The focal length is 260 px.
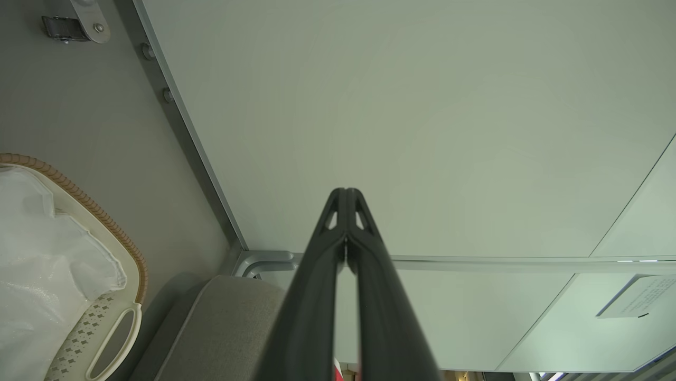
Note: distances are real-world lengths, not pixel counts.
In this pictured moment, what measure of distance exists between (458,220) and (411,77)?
413 mm

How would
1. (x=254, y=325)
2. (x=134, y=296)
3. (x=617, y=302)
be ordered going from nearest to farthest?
(x=134, y=296)
(x=254, y=325)
(x=617, y=302)

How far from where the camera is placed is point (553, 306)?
0.841 metres

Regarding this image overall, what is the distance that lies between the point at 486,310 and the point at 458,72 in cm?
83.7

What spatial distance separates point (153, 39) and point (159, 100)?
5.81 inches

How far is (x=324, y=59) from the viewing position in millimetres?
505

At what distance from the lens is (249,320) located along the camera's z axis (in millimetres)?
565

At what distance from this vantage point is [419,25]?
451mm

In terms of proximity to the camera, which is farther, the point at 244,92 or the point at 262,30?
the point at 244,92

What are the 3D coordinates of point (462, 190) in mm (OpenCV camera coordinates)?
(309, 20, 641)

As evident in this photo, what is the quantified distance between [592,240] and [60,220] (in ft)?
3.729

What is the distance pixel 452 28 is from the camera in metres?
0.445

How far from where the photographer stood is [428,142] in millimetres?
582

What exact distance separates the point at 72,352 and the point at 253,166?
47.0cm

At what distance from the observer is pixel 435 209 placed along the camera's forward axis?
69.5cm

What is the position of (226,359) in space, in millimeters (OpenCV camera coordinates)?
(-222, 351, 496)

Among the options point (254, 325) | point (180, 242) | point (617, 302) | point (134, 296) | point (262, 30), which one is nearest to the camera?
point (134, 296)

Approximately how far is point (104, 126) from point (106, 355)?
39.7 centimetres

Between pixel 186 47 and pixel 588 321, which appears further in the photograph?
pixel 588 321

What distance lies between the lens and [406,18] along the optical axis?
0.448m

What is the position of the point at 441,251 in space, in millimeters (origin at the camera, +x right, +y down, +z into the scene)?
(316, 212, 791)

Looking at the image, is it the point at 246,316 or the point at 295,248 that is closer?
the point at 246,316

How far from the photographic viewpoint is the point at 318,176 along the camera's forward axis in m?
0.675
